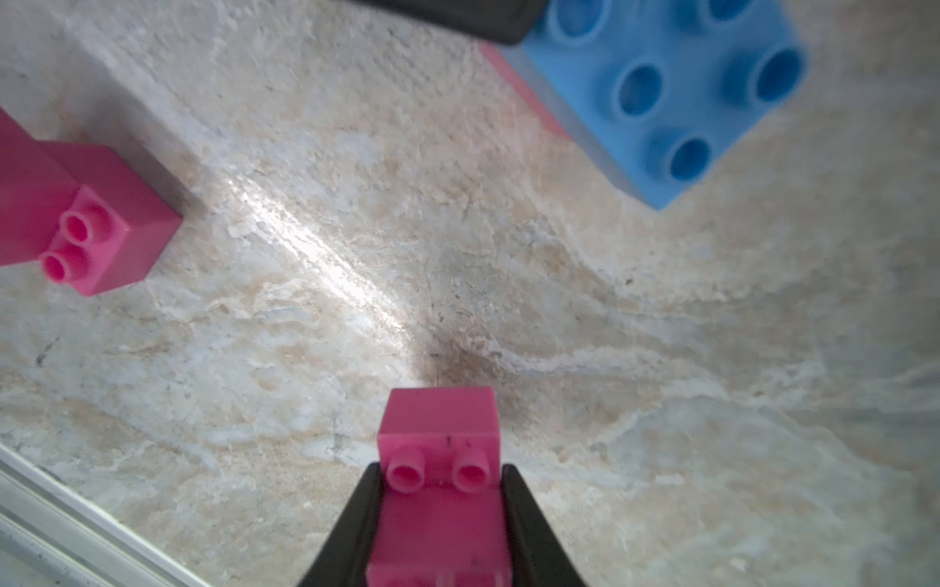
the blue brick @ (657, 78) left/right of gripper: right
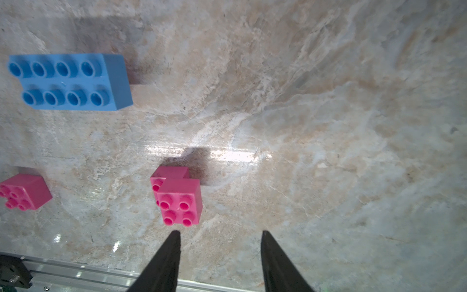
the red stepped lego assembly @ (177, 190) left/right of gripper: left
